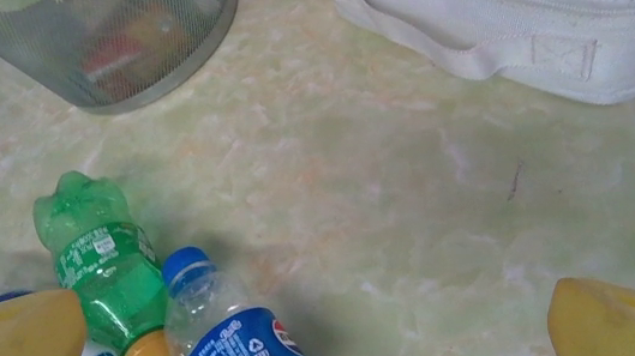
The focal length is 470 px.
If the blue-capped bottle at (237, 353) were turned to face toward the green bottle at (99, 257), which way would it face in the image, right or left?

left

In the camera image, does the green bottle at (99, 257) fail to be on the gripper's right?

yes

